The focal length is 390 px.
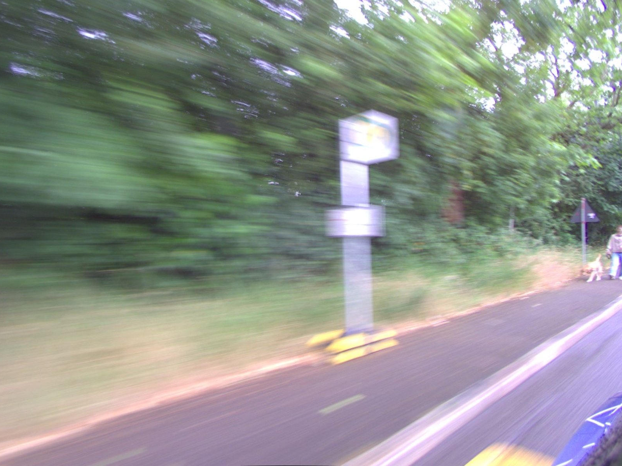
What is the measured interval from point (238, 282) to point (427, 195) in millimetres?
5507

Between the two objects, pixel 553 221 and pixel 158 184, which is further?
pixel 553 221

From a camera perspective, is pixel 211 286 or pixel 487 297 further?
pixel 487 297

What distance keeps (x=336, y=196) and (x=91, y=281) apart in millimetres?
4529

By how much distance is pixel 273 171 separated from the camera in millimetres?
7825

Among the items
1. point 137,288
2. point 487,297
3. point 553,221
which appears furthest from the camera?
point 553,221

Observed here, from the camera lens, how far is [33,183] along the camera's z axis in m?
3.08

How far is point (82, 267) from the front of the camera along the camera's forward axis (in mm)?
4683

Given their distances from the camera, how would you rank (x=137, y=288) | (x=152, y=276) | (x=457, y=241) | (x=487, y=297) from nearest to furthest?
1. (x=137, y=288)
2. (x=152, y=276)
3. (x=487, y=297)
4. (x=457, y=241)

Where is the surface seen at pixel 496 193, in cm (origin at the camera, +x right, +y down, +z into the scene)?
(527, -109, 1133)

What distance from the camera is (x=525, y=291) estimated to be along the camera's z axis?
8687mm

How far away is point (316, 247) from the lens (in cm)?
641

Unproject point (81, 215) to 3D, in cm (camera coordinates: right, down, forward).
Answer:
(-321, -24, 524)

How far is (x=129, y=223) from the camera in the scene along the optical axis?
5.09 metres

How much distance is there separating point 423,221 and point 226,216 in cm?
647

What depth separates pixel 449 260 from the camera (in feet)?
31.8

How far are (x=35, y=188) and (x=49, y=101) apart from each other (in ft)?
2.35

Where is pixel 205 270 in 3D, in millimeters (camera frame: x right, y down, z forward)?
(-1490, 511, 5380)

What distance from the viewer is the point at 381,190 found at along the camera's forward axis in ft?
25.6

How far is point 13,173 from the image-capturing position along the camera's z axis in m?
3.11

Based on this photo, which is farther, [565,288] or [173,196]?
[565,288]

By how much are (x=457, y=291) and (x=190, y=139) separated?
20.5ft

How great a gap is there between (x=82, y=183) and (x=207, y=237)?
235 centimetres
